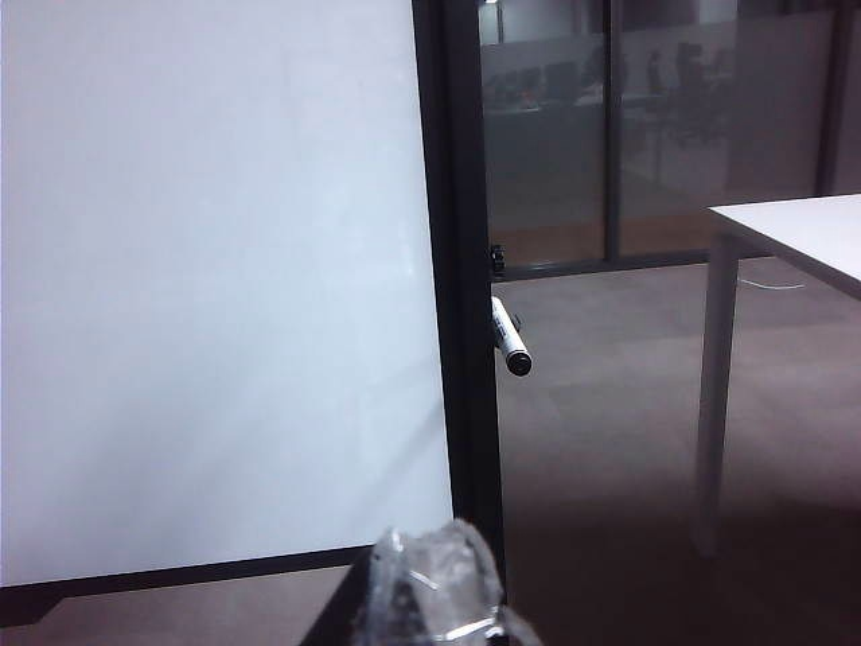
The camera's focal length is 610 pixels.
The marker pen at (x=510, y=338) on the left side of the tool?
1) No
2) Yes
1
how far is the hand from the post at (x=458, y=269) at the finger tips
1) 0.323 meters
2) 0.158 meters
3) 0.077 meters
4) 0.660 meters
1
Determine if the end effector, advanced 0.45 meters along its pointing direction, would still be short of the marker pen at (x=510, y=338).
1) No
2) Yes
1
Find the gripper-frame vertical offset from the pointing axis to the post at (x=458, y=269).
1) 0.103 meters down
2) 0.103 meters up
1
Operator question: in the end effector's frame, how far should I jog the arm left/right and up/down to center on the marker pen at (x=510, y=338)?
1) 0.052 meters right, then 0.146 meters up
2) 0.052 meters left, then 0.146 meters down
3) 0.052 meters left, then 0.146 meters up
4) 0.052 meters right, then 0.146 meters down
4
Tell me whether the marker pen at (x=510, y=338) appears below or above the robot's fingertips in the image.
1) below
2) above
2
